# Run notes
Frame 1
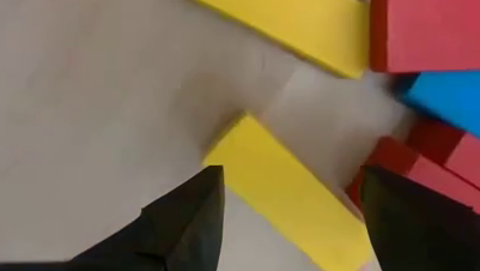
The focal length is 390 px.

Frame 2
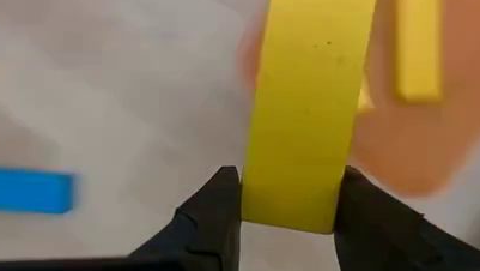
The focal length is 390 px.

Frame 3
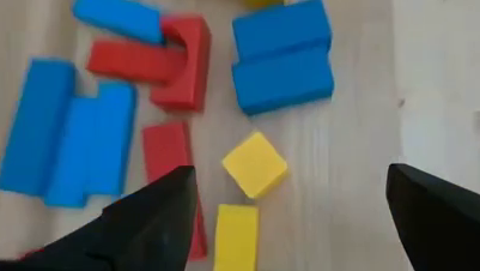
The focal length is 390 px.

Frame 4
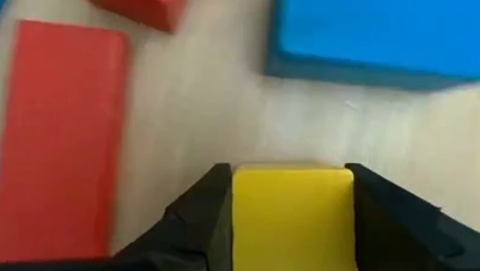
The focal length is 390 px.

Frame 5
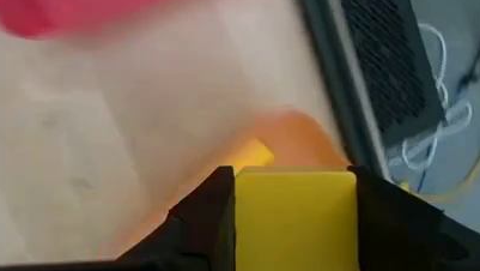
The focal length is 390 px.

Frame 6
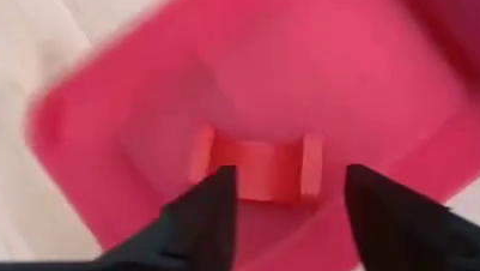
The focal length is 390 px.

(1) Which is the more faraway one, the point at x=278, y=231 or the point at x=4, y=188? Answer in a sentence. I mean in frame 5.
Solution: The point at x=4, y=188 is farther.
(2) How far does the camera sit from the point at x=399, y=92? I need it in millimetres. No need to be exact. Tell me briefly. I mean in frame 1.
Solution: 149 mm or so.
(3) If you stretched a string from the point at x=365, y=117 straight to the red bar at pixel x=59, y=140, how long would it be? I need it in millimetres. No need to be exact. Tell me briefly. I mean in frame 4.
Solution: 92 mm or so.
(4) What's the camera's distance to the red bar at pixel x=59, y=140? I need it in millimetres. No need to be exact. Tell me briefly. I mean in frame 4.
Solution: Around 105 mm.
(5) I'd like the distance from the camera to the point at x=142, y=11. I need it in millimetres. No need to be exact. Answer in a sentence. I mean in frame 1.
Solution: It's about 143 mm away.
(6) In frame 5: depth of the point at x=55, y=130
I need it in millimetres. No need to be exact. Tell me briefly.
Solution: About 281 mm from the camera.
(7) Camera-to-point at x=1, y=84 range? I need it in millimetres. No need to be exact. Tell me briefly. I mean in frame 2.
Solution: 260 mm or so.
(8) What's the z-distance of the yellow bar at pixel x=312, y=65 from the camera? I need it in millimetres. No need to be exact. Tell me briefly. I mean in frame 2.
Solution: About 92 mm.
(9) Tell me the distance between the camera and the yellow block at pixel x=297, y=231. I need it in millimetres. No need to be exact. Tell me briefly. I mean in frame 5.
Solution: 91 mm from the camera.
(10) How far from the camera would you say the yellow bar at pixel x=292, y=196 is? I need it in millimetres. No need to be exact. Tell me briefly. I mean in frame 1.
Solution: 143 mm from the camera.
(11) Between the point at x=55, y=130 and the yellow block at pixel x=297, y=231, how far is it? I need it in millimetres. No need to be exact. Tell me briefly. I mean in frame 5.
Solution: Best guess: 240 mm.
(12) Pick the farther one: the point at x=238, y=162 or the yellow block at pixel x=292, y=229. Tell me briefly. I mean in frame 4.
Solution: The point at x=238, y=162.
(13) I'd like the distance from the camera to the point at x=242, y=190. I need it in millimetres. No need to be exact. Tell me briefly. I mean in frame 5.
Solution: Around 91 mm.
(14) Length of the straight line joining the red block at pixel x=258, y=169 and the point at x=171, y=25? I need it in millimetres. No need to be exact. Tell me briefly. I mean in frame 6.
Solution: Best guess: 81 mm.
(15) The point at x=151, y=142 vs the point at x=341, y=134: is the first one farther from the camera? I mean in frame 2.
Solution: yes
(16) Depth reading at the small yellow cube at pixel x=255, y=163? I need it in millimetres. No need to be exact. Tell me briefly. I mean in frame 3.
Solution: 231 mm or so.
